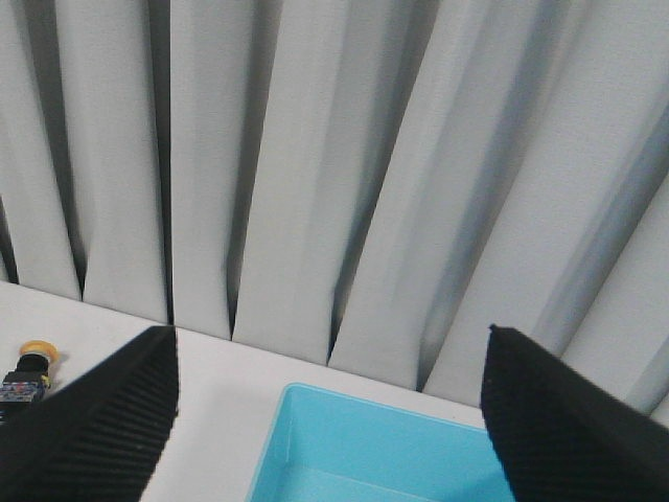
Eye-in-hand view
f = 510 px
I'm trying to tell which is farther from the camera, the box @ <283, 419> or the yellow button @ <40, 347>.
yellow button
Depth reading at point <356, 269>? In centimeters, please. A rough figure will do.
58
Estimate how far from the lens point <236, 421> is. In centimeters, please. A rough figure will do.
56
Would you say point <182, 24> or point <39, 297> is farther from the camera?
point <39, 297>
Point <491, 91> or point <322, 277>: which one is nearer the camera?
point <491, 91>
